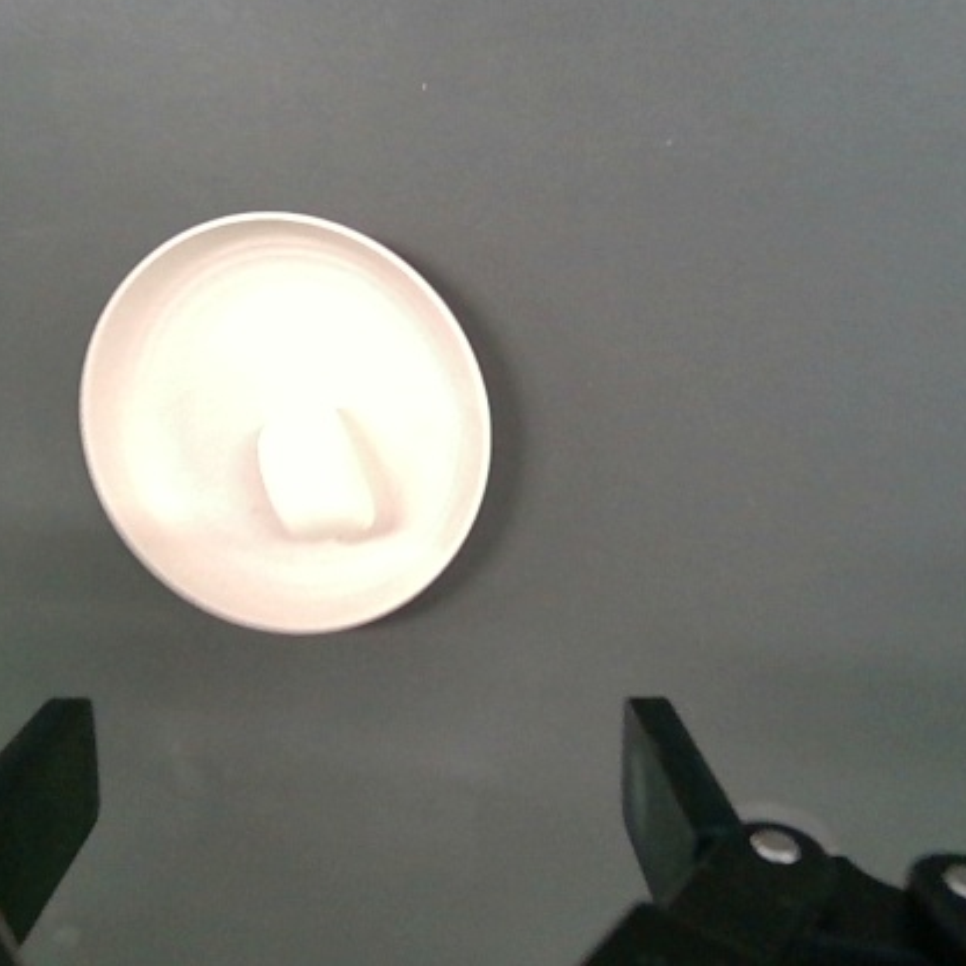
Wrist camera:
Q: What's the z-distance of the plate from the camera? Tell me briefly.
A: Close to 422 millimetres.
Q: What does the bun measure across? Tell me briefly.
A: About 51 millimetres, judging by the image.
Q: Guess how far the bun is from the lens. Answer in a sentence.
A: The camera is 421 millimetres from the bun.
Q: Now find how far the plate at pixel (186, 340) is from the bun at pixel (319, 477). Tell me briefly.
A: Approximately 89 millimetres.
